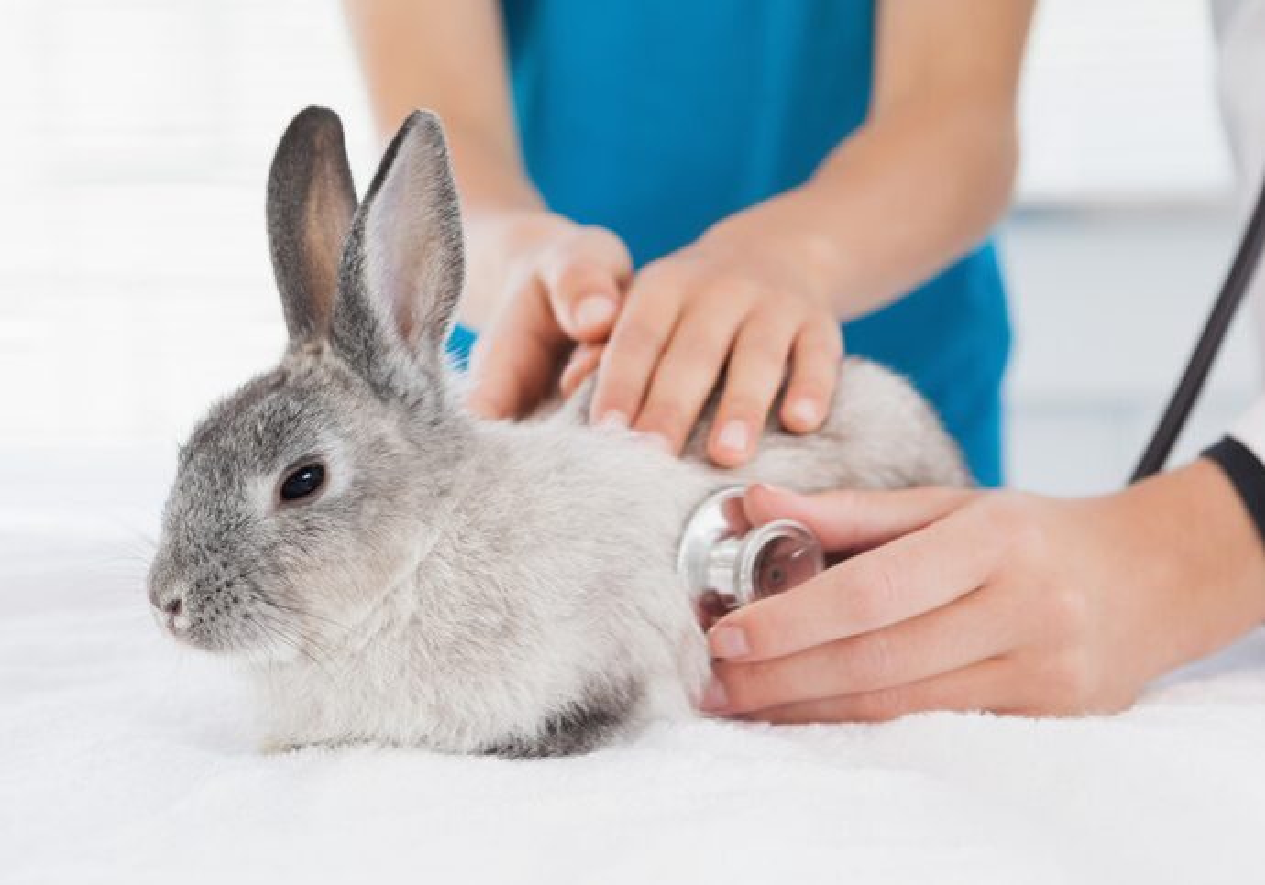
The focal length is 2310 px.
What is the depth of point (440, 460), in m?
0.667
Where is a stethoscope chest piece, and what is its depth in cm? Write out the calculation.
Pixel: (743, 552)
Edges: (681, 546), (824, 561)
Span in the image = √((824 − 681)² + (561 − 546)²) = 144 px
Real span ≈ 4.2 cm
Depth = focal length × real span ÷ span in the image = 2310 × 4.2 ÷ 144 = 67.4 cm
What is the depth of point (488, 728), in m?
0.630
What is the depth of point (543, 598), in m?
0.641
